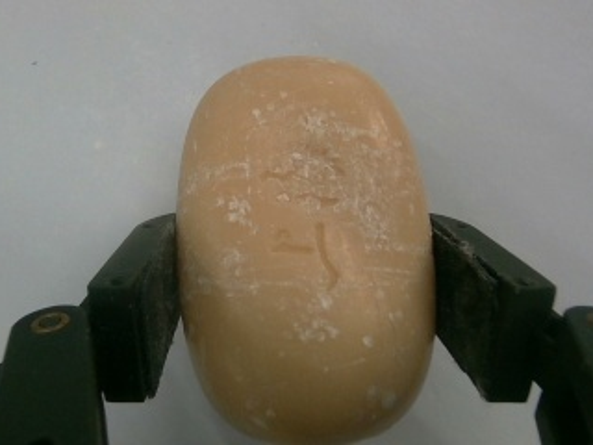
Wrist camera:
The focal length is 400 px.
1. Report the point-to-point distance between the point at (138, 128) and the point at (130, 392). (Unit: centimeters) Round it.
9 cm
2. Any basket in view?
no
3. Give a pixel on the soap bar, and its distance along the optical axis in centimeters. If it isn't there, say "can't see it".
(306, 251), 7 cm
